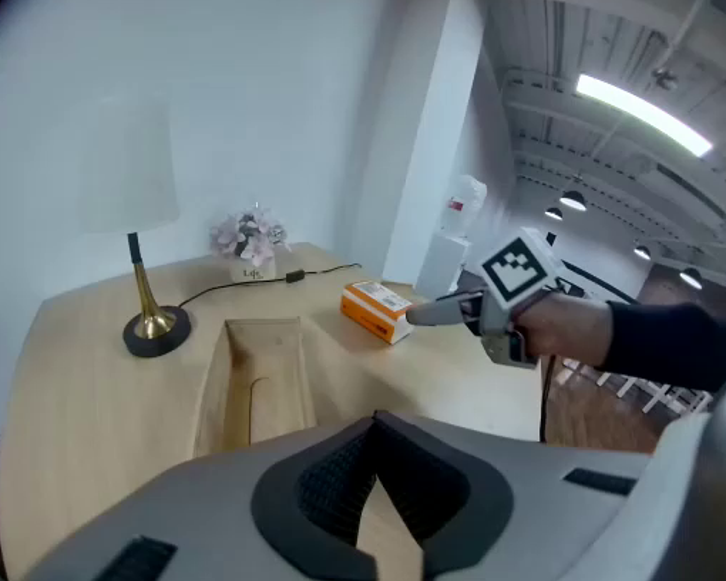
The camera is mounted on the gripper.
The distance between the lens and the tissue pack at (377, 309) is 416mm.
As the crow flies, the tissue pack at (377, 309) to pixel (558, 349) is 302mm.
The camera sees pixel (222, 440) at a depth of 193mm.
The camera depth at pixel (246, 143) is 577mm.
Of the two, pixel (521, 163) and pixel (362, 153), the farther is pixel (521, 163).
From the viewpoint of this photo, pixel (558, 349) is 182mm away.
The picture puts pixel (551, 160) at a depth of 3066mm.
